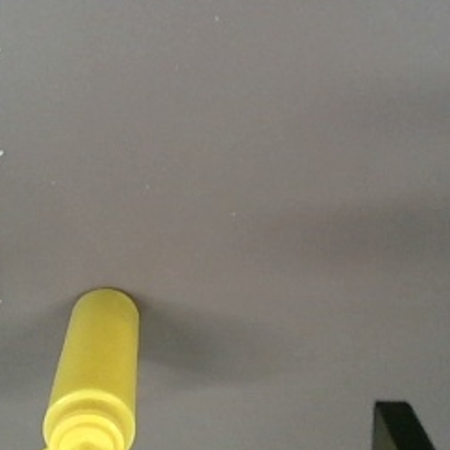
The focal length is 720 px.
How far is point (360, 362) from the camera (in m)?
0.511
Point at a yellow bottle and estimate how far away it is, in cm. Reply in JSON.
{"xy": [91, 402], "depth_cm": 36.3}
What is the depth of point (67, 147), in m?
0.476
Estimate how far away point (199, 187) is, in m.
0.481
